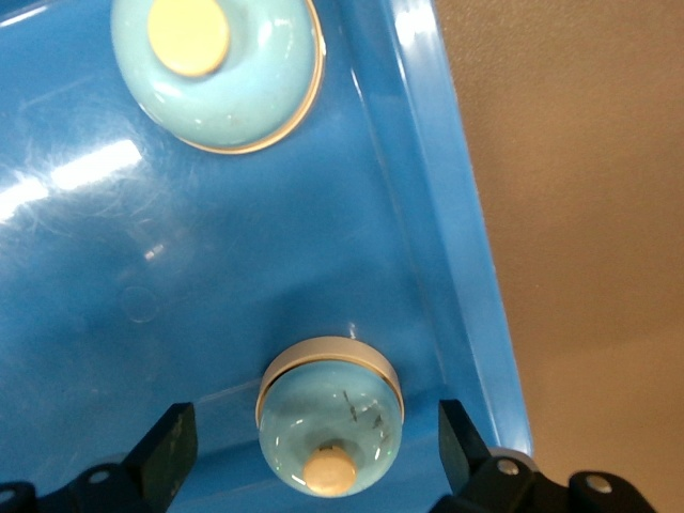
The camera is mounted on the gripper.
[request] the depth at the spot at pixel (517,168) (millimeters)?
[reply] 159
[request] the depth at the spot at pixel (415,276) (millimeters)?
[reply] 169
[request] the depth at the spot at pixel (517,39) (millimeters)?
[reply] 144
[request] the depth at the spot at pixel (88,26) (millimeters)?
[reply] 139
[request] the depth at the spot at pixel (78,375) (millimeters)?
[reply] 183
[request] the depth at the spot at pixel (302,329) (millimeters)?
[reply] 177
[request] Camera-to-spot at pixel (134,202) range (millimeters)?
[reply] 159
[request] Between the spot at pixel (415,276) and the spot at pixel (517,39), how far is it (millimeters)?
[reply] 94
